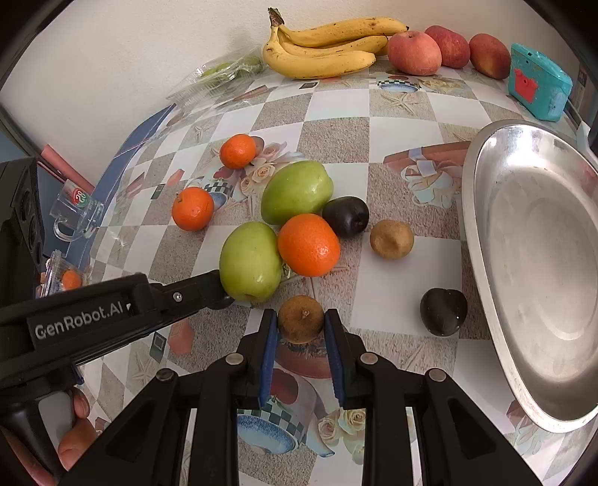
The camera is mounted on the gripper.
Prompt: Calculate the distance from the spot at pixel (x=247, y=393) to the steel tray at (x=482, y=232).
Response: About 14.9 cm

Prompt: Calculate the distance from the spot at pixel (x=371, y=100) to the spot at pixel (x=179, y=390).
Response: About 27.5 cm

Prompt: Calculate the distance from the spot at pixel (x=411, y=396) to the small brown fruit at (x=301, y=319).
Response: About 6.6 cm

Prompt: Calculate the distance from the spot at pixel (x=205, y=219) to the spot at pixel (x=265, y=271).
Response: About 9.4 cm

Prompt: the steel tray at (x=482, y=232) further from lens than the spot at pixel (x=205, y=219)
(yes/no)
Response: No

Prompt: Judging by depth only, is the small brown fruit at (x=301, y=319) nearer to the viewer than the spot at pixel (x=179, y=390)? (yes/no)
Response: No

